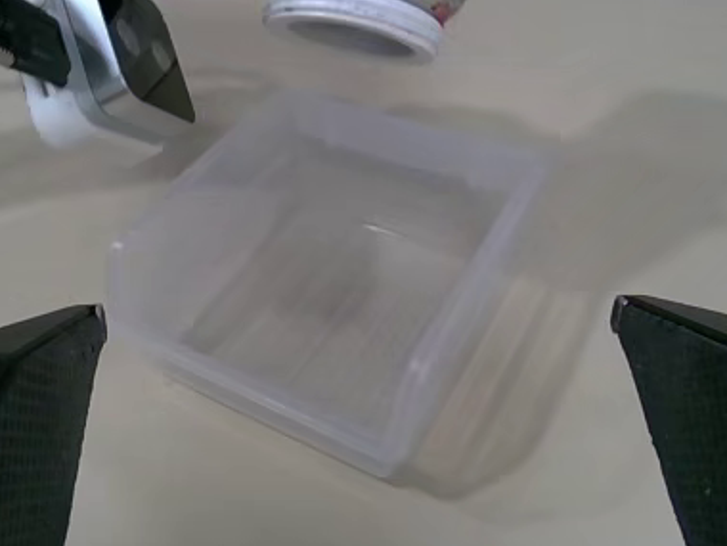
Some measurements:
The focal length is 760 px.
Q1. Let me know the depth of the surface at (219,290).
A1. roughly 272 millimeters

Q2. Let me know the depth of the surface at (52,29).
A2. roughly 177 millimeters

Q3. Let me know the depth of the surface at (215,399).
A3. roughly 240 millimeters

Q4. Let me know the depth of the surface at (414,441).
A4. roughly 226 millimeters

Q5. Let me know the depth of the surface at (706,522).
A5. roughly 84 millimeters

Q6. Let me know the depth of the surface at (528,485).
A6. roughly 216 millimeters

